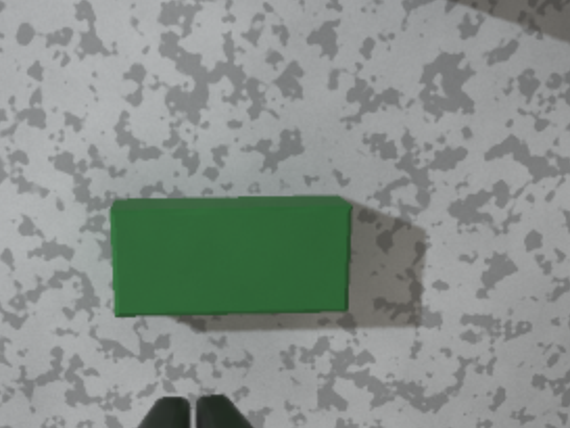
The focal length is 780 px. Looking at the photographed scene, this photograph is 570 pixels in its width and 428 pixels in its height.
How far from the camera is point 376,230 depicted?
0.22 m

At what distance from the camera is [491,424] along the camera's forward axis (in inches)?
9.14

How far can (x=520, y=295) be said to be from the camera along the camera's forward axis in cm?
22.6

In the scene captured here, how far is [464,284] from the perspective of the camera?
0.22 meters

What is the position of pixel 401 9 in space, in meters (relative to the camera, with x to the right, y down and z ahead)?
(0.029, -0.051, 0.208)

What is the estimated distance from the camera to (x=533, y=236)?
0.22 metres

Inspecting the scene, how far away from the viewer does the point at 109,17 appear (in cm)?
19.8

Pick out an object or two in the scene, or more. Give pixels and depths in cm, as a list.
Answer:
- block (230, 255): 19.2 cm

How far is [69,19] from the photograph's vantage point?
0.20 m

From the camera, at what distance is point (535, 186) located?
22.1 cm
